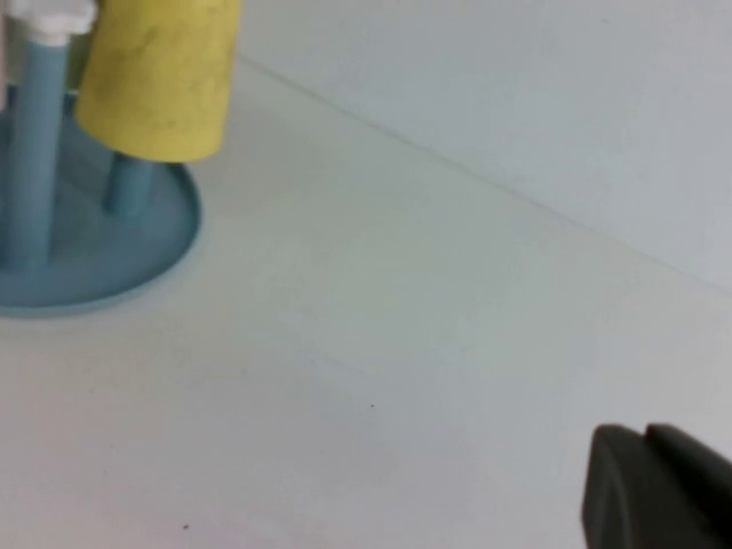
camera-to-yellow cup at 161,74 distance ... 35 cm
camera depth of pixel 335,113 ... 59 cm
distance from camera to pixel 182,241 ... 41 cm
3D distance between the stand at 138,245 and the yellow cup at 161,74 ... 10 cm
